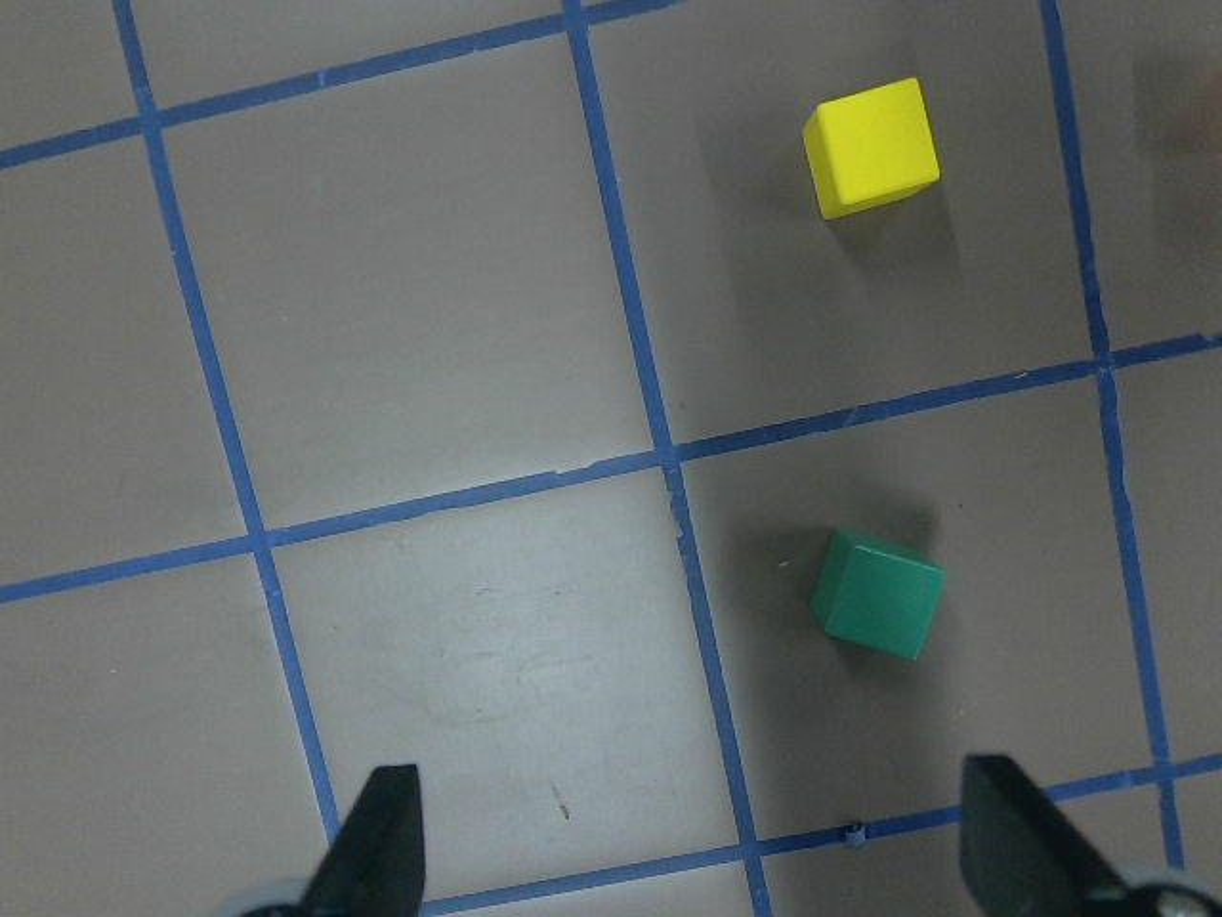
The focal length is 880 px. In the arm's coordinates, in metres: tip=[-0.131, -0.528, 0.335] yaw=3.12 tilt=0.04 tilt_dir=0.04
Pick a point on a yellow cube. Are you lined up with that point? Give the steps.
Yellow cube: pixel (875, 146)
Spot straight below the gripper: (663, 498)
Offset right in the picture ≈ 0.102 m
Offset up in the picture ≈ 0.178 m
Picture right, in the arm's axes = (cos(yaw), sin(yaw)) = (cos(3.12), sin(3.12)) = (-1.000, 0.022)
Picture up, in the arm's axes = (-sin(yaw), cos(yaw)) = (-0.022, -1.000)
Move = offset right * picture right + offset up * picture up = 0.102 * (-1.000, 0.022) + 0.178 * (-0.022, -1.000) = (-0.106, -0.176) m
Goal = tip + move = (-0.131, -0.528) + (-0.106, -0.176) = (-0.237, -0.704) m
Length of the move = sqrt((-0.106)^2 + (-0.176)^2) = 0.205 m
Lined up (within 0.02 m)? 0.205 >= 0.02, so no
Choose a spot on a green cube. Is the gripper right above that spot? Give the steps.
Green cube: pixel (879, 593)
Spot straight below the gripper: (663, 498)
Offset right in the picture ≈ 0.109 m
Offset up in the picture ≈ -0.044 m
Picture right, in the arm's axes = (cos(yaw), sin(yaw)) = (cos(3.12), sin(3.12)) = (-1.000, 0.022)
Picture up, in the arm's axes = (-sin(yaw), cos(yaw)) = (-0.022, -1.000)
Move = offset right * picture right + offset up * picture up = 0.109 * (-1.000, 0.022) + (-0.044) * (-0.022, -1.000) = (-0.108, 0.046) m
Goal = tip + move = (-0.131, -0.528) + (-0.108, 0.046) = (-0.239, -0.482) m
Length of the move = sqrt((-0.108)^2 + 0.046^2) = 0.117 m
Lined up (within 0.02 m)? 0.117 >= 0.02, so no
